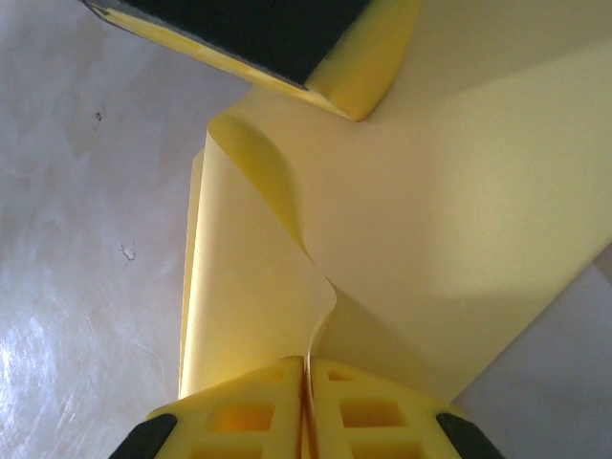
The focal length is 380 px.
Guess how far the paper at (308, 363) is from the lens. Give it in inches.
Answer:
3.4 in
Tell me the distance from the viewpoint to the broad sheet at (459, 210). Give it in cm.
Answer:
9.0 cm
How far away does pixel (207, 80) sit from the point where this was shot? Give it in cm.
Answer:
12.5 cm
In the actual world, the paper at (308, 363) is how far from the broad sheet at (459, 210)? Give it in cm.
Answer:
5.1 cm
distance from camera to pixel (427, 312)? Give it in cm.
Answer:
8.8 cm
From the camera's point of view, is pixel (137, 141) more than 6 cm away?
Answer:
yes
